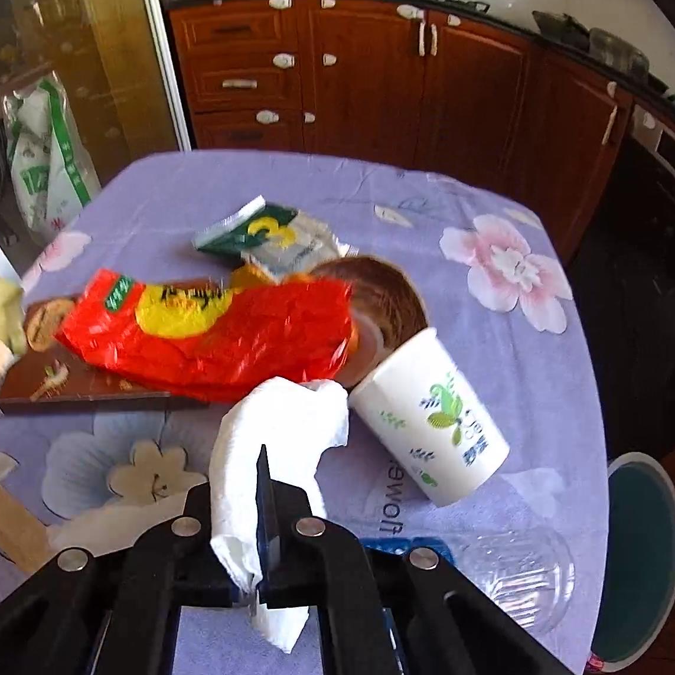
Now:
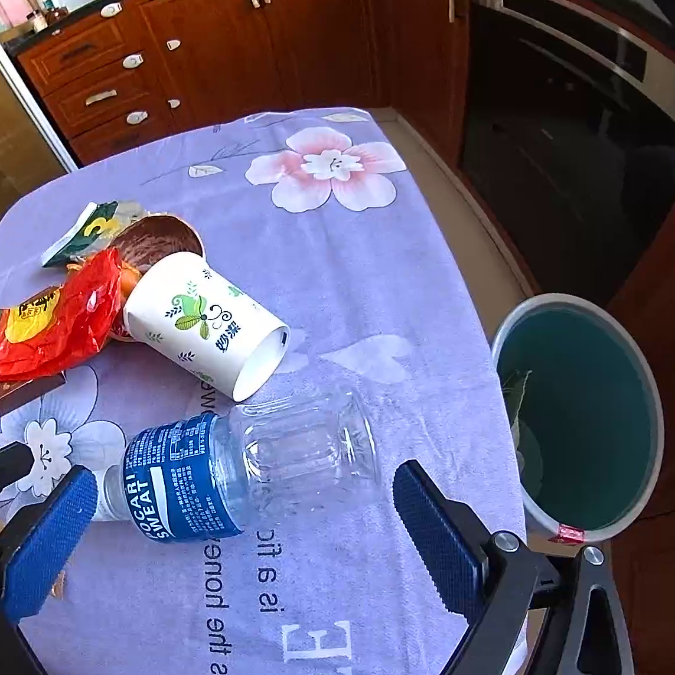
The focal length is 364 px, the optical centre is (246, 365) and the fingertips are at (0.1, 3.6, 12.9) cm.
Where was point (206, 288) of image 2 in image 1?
[459, 385]
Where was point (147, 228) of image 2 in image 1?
[360, 268]
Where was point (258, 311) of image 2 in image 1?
[494, 427]
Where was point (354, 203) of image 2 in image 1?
[535, 320]
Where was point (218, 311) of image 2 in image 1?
[471, 419]
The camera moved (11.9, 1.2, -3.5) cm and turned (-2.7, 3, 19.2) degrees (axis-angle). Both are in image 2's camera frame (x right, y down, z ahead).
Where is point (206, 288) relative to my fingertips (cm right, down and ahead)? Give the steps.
Match in image 1: (459, 385)
Lens distortion: too large to triangulate
Estimated depth ≈ 20.0 cm
Right of the camera = (x − centre x) × depth / focal length = (206 − 246) × 20.0 / 364 = -2.2 cm
Down from the camera = (y − centre y) × depth / focal length = (288 − 365) × 20.0 / 364 = -4.2 cm
Offset = (right, down, depth) − fingertips = (-2.2, -4.2, 20.0) − (0.1, 3.6, 12.9) = (-2.3, -7.8, 7.1) cm
Between the fingers? no
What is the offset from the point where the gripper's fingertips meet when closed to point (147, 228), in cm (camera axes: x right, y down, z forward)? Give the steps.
Match in image 1: (360, 268)
Lens distortion: too large to triangulate
Estimated depth ≈ 27.3 cm
Right of the camera ≈ -8.0 cm
Down from the camera ≈ -11.2 cm
Offset = (right, down, depth) − fingertips = (-8.0, -11.2, 27.3) − (0.1, 3.6, 12.9) = (-8.1, -14.8, 14.4) cm
Between the fingers? no
